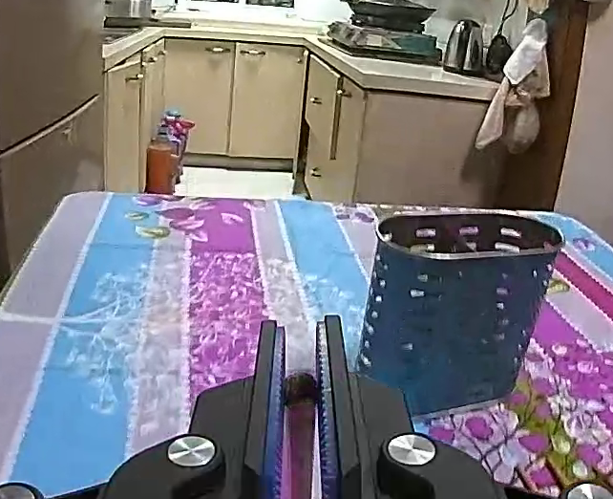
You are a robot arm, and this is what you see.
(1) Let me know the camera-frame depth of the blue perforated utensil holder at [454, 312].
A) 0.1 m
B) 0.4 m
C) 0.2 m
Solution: B
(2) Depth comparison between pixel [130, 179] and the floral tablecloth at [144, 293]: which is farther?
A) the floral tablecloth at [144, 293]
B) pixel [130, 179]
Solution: B
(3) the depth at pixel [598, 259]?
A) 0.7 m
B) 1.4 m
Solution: A
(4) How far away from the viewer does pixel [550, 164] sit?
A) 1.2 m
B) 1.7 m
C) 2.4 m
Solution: B
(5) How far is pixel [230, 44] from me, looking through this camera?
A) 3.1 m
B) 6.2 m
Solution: A
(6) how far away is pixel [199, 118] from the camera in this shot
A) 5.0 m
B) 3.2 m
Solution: B
